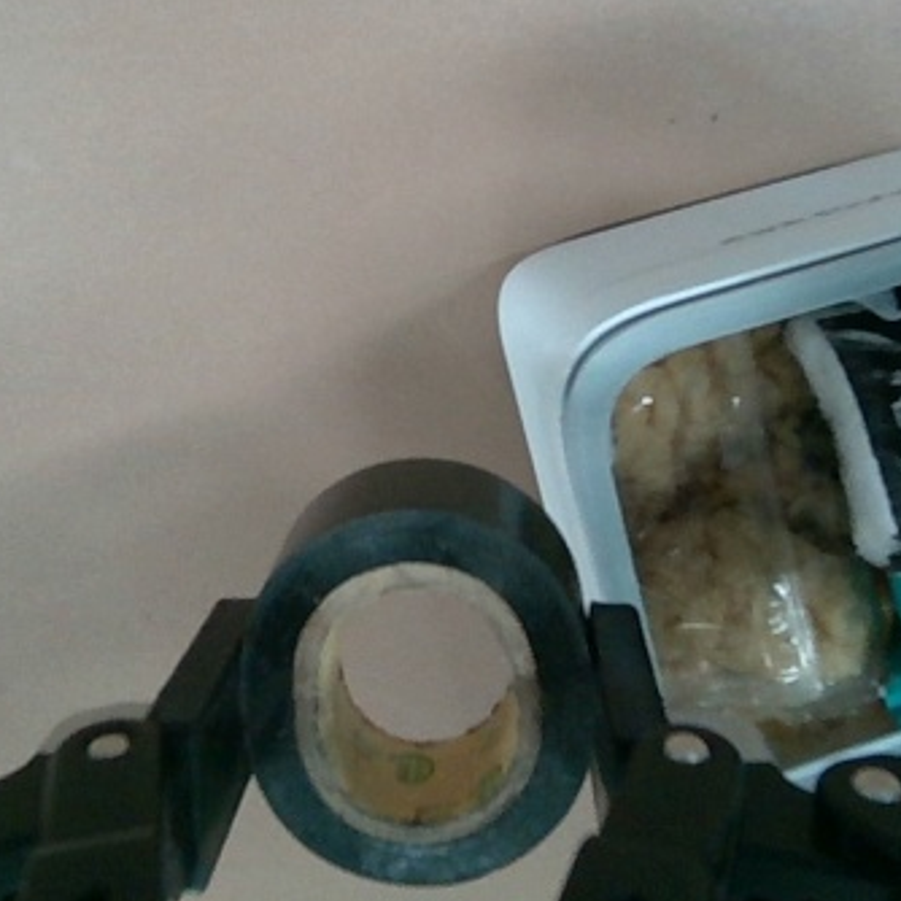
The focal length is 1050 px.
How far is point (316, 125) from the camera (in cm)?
29.0
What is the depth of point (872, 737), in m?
0.23
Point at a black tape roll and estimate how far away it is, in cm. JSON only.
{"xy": [392, 807], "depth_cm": 14.6}
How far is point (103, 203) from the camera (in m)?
0.29
